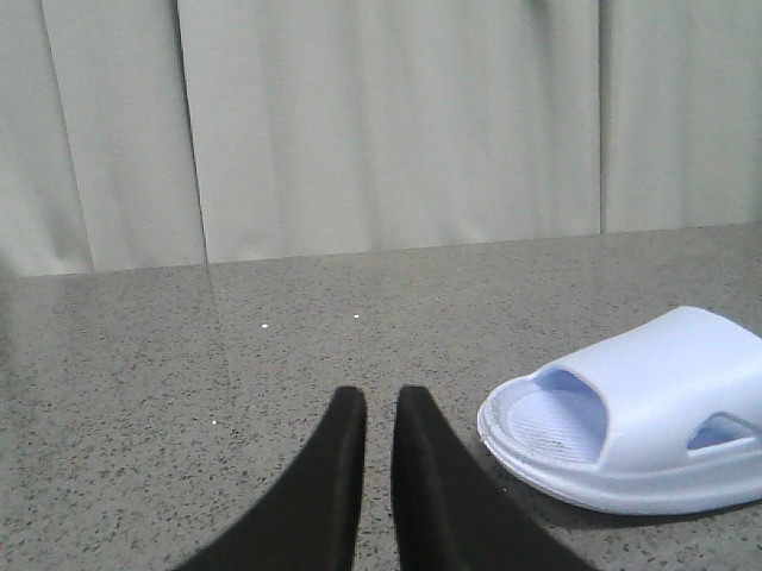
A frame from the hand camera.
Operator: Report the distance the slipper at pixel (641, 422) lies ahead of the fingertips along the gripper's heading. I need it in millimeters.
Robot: 99 mm.
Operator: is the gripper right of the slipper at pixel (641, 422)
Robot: No.
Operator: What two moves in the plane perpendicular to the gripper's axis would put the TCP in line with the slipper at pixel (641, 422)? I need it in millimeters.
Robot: 105 mm to the right, 71 mm down.
